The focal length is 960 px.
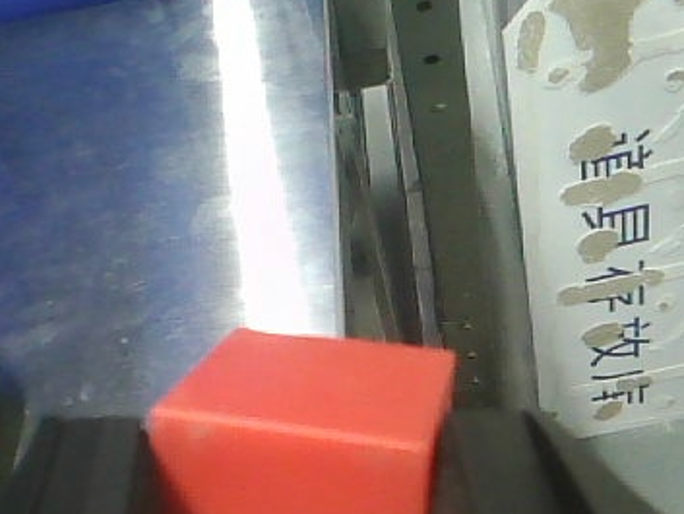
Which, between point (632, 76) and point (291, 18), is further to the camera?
point (632, 76)

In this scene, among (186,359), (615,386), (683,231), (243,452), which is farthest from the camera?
(615,386)

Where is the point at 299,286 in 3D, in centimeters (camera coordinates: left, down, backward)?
(1.6, 1.1, -37.2)

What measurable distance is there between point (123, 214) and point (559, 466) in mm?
340

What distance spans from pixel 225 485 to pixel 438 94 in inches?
26.55

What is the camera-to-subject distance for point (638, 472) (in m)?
1.180

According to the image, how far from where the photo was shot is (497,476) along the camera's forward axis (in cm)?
10.6

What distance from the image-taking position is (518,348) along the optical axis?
110.9 centimetres

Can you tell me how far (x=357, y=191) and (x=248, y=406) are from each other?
37.6 cm

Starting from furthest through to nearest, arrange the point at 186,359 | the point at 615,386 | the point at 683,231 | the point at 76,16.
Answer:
the point at 615,386 → the point at 683,231 → the point at 76,16 → the point at 186,359

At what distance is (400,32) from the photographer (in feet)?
2.350

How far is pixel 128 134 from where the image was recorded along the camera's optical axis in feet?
1.492

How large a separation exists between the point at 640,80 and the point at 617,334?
0.334m

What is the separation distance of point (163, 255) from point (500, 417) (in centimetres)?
29.9

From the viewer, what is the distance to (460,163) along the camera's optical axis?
2.714 feet

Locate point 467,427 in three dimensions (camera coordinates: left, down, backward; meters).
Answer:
(-0.015, 0.020, -0.114)

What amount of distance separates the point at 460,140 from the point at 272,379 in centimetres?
70.3

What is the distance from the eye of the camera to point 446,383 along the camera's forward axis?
12.2 cm

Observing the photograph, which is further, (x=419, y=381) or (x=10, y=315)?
(x=10, y=315)

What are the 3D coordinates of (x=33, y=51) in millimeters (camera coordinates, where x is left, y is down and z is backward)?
(168, -112, -518)

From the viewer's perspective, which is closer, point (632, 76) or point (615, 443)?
point (632, 76)

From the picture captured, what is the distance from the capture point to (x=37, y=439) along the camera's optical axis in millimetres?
107

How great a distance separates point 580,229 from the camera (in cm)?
94.2
